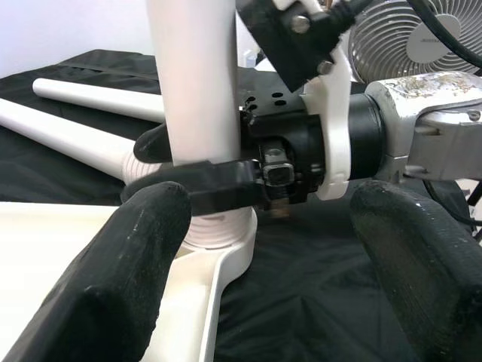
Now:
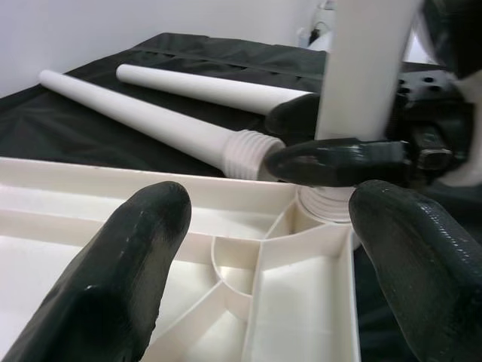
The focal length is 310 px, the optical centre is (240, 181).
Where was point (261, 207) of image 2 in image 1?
hidden
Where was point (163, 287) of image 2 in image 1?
on the gripper
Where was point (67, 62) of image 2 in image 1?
out of view
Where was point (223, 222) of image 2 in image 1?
hidden
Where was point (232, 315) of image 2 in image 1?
hidden
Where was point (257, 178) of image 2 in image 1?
hidden
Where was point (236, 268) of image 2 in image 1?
hidden
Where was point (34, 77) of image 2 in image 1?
out of view
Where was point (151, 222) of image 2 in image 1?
on the gripper
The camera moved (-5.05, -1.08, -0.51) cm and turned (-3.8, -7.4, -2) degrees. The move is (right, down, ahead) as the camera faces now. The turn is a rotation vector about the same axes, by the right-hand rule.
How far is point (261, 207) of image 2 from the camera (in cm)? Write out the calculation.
Match in image 1: hidden, so can't triangulate
Estimated depth: about 22.4 cm
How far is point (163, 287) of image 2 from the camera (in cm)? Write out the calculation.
Match in image 1: it moves with the camera, so can't triangulate
Estimated depth: about 7.7 cm
